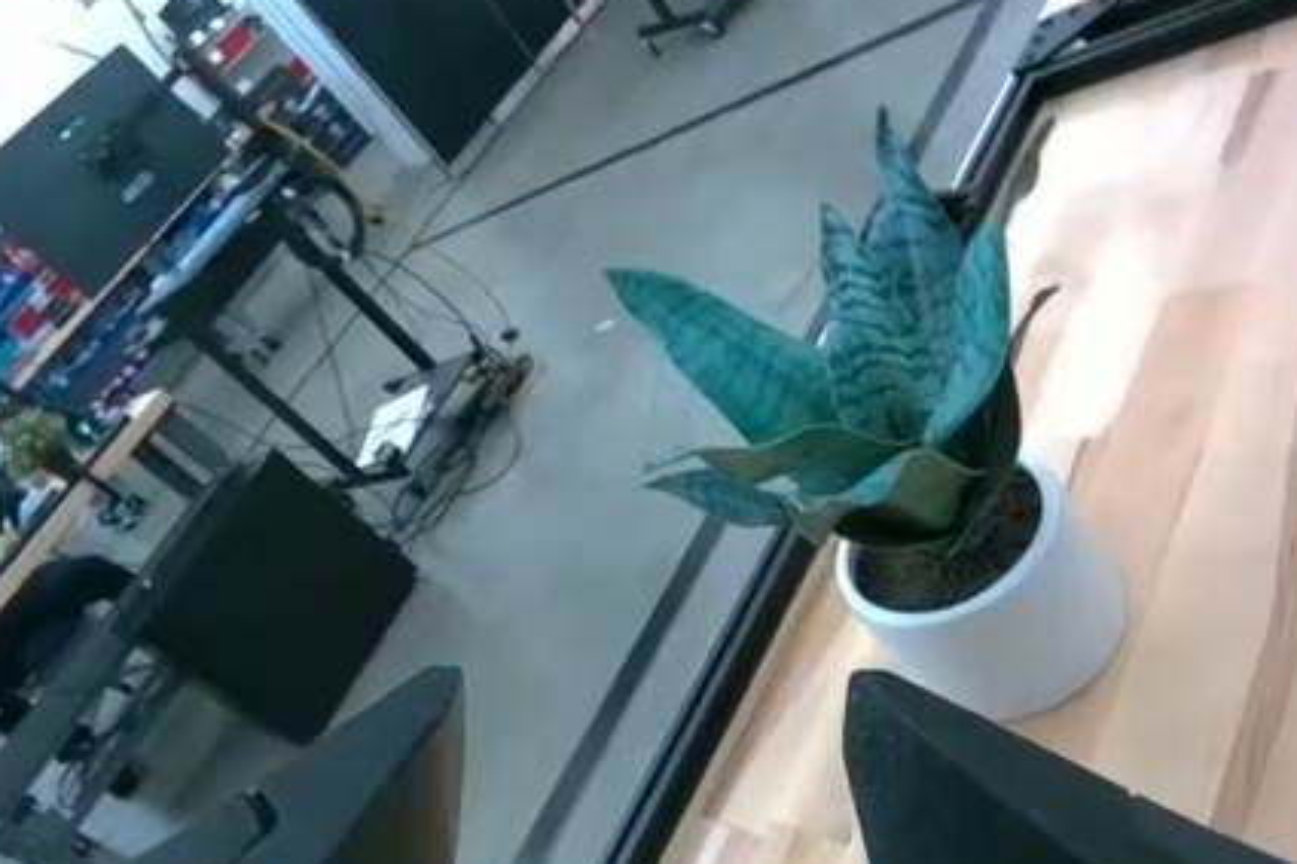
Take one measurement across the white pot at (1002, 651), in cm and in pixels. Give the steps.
Real size ≈ 9.3 cm
Edge pixels: (888, 651), (1102, 555)
Size in the image = √((1102 − 888)² + (651 − 555)²) = 235 px
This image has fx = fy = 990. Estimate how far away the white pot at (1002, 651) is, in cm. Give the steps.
Depth = focal length × real size / size in the image = 990 × 9.3 / 235 = 39.2 cm
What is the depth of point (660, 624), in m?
1.955
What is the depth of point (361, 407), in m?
3.678
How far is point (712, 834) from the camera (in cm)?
48.5
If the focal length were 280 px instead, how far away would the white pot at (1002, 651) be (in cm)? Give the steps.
Depth = focal length × real size / size in the image = 280 × 9.3 / 235 = 11.1 cm
